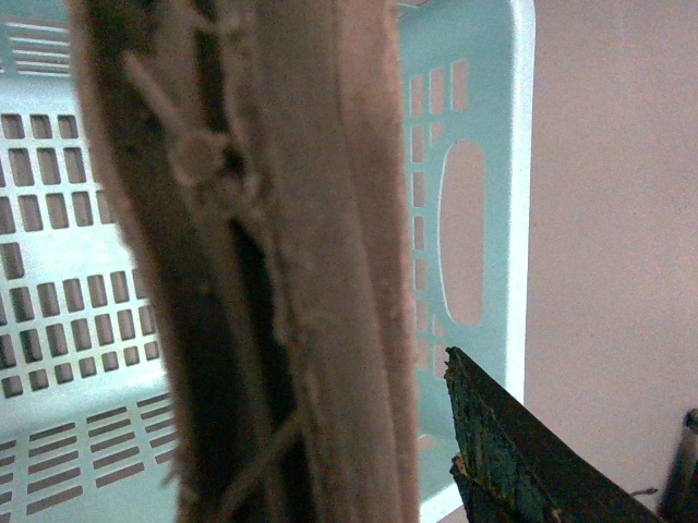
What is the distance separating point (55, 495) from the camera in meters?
0.231

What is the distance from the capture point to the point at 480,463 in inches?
3.13

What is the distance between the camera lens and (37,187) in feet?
0.783

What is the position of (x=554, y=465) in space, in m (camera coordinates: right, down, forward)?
(0.032, 0.031, 0.067)

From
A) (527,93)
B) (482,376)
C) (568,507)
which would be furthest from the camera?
(527,93)

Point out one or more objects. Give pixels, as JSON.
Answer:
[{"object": "handle", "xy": [296, 274]}]

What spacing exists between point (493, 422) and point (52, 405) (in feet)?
0.872

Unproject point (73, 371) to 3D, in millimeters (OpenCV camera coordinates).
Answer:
(-163, 62, 256)

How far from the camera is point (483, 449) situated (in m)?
0.078

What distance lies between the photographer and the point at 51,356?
0.823 ft

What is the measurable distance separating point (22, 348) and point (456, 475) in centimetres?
25.3

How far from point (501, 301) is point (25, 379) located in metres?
0.271

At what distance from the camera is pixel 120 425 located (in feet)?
0.863

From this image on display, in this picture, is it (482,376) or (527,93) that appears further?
(527,93)

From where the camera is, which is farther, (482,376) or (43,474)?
(43,474)

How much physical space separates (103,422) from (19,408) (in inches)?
1.70

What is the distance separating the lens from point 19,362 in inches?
9.53

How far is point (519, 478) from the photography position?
6.7 centimetres
